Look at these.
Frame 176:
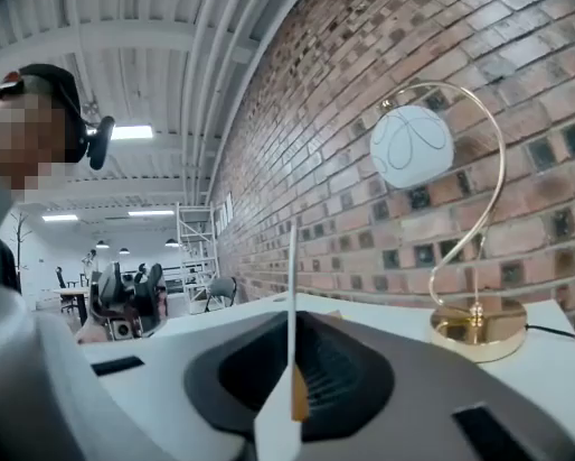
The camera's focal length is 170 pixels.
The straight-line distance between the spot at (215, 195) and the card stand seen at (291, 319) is 282.5cm.
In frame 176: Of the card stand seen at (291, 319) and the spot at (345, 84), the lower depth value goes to the card stand seen at (291, 319).
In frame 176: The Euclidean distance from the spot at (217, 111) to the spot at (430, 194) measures 259.7cm.
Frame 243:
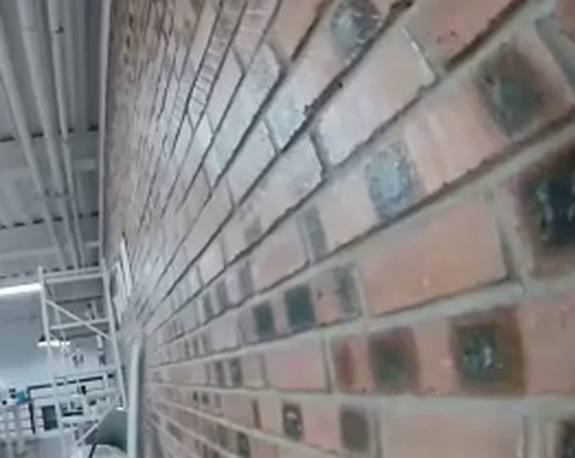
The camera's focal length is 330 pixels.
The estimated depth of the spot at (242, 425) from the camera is 45.3cm.
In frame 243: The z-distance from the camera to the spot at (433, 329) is 22.4cm.
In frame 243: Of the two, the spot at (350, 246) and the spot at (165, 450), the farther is the spot at (165, 450).
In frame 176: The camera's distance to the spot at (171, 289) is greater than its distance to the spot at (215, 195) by 144.9cm.
